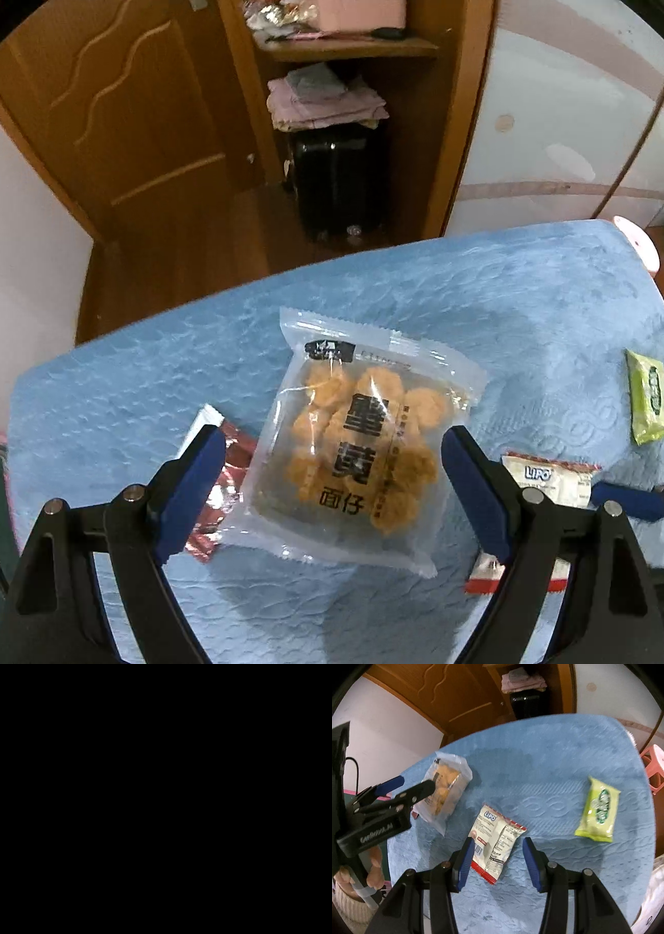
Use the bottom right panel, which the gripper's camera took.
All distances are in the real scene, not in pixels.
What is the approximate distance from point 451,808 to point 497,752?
0.108m

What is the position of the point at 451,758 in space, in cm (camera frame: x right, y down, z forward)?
(-7.4, -7.7, 18.0)

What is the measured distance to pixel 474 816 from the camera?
174mm

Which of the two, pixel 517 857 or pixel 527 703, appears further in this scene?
pixel 527 703

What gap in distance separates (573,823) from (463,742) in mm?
231

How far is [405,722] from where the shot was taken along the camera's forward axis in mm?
759

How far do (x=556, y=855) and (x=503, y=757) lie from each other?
14.7 centimetres

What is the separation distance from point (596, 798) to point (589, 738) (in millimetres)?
96

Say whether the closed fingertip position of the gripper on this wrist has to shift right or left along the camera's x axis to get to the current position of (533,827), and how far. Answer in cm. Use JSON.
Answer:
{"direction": "right", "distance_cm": 3.9}

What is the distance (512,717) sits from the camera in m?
1.022

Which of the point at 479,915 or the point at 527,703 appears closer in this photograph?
the point at 479,915

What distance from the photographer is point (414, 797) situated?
104 mm

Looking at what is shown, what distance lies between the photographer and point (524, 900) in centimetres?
12.5

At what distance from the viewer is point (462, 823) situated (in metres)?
0.180

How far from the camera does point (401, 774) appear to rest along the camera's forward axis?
0.329 metres

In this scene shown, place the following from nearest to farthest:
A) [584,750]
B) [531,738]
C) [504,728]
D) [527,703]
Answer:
1. [584,750]
2. [531,738]
3. [504,728]
4. [527,703]

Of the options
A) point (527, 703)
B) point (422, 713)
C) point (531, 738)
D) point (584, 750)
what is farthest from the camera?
point (422, 713)

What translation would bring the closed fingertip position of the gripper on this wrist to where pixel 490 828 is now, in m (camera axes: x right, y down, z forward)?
(-0.009, -0.012, 0.015)

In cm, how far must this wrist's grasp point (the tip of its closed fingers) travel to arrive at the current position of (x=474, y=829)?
4.3

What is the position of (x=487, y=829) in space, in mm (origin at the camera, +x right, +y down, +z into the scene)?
(-13, 27, 147)

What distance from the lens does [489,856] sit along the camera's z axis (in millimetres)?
139

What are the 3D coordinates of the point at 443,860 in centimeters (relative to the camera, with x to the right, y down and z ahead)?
(-9.0, 8.8, 18.3)

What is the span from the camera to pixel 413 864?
0.219 meters

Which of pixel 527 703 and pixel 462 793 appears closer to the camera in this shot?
pixel 462 793

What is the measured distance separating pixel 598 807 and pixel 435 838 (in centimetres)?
24.3

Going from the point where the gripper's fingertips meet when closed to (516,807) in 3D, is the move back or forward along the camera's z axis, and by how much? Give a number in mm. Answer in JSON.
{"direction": "forward", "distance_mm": 24}

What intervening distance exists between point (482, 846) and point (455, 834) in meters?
0.060
